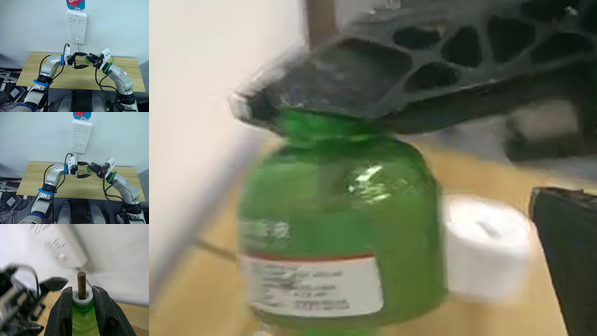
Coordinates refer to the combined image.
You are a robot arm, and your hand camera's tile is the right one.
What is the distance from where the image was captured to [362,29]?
0.133 metres

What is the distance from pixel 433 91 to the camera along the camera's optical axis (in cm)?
13.7

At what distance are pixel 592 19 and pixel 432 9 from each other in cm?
3.7

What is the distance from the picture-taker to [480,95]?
0.142 metres

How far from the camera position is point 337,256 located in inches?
5.25

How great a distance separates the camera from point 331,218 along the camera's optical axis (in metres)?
0.132

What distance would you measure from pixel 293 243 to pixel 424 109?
0.124 ft

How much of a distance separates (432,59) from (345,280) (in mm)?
47

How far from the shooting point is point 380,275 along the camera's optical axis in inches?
5.38

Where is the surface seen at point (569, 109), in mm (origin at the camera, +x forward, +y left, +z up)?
(167, -46, 14)

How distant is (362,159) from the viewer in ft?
0.442

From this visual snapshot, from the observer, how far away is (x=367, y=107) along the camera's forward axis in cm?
13.3

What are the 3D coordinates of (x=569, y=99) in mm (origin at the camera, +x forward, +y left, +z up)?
(161, -44, 16)

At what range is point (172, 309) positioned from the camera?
1.226 feet

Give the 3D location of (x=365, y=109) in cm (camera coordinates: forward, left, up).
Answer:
(13.3, 0.2, 1.2)
